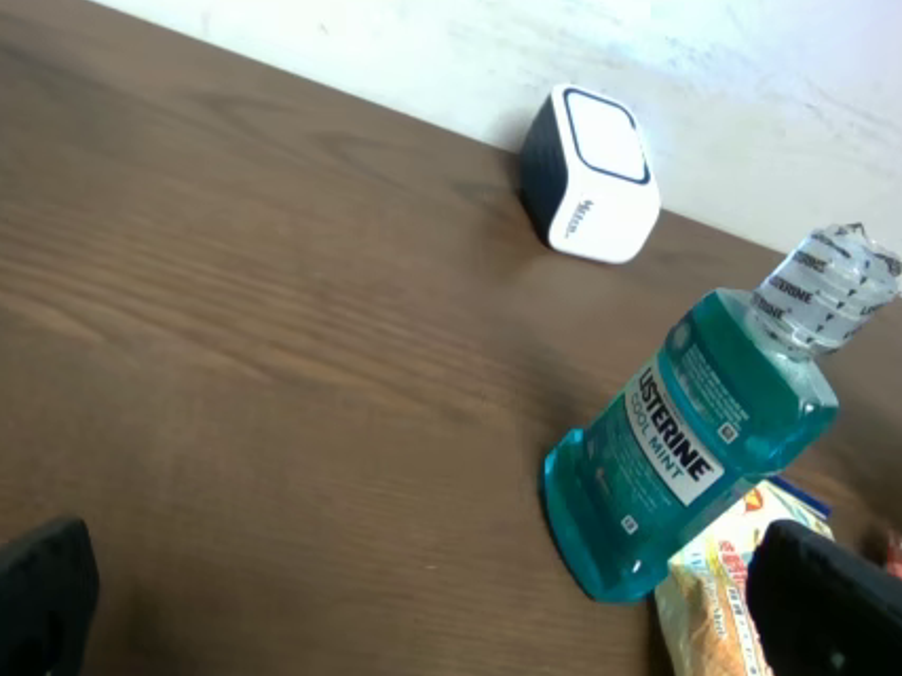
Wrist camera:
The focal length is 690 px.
Please find the distance between the blue plastic mouthwash bottle and the gripper's fingertips.
(A) 29.8 cm (B) 18.3 cm (C) 48.4 cm (D) 78.5 cm
(B)
